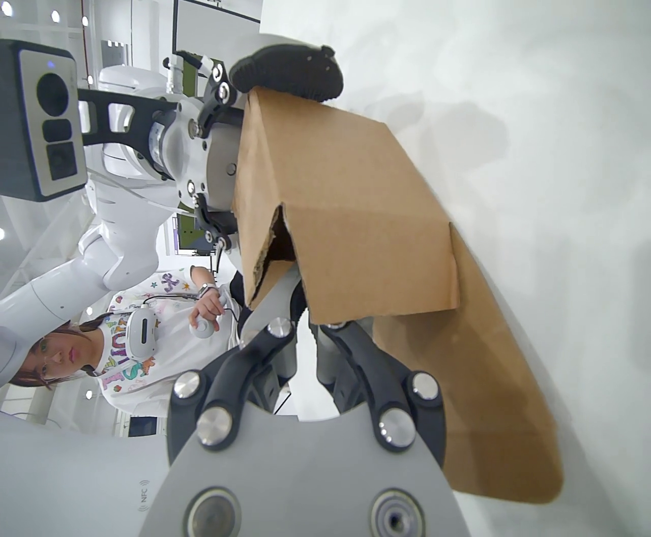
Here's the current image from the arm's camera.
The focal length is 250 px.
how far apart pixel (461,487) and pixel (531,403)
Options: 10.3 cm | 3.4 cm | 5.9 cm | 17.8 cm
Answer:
5.9 cm
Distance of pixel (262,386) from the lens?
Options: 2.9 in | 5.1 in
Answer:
2.9 in
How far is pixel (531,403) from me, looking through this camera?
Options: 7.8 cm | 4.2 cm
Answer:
7.8 cm
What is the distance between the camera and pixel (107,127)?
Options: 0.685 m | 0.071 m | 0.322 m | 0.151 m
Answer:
0.151 m
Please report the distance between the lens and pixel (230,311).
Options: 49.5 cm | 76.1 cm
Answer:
76.1 cm
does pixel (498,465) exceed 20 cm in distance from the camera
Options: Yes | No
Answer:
No
